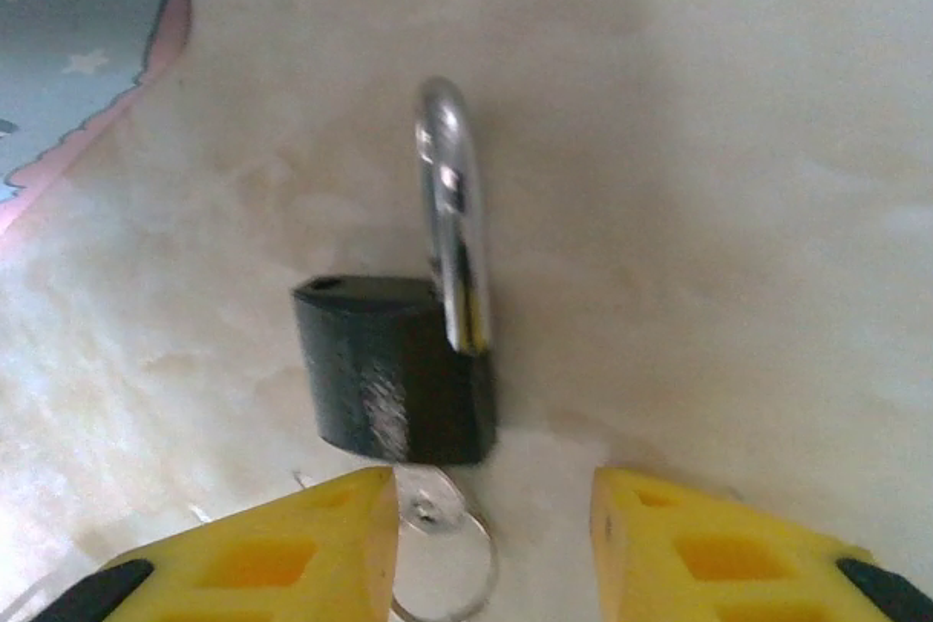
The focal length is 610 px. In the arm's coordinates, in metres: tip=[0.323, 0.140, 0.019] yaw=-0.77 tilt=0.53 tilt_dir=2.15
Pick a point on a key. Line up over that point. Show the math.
Key: at (429, 510)
Going straight down, the gripper lands at: (524, 462)
Gap right in the picture ≈ -0.019 m
Gap up in the picture ≈ -0.019 m
Picture right, in the arm's axes = (cos(yaw), sin(yaw)) = (cos(-0.77), sin(-0.77)) = (0.718, -0.696)
Picture up, in the arm's axes = (-sin(yaw), cos(yaw)) = (0.696, 0.718)
Move = gap right · picture right + gap up · picture up = -0.019 · (0.718, -0.696) + (-0.019) · (0.696, 0.718) = (-0.027, 0.000) m
New position = tip + move = (0.323, 0.140) + (-0.027, 0.000) = (0.296, 0.140) m
Distance to move = √((-0.027)² + 0.000²) = 0.027 m
Lined up before the move (within 0.02 m)? 0.027 ≥ 0.02, so no
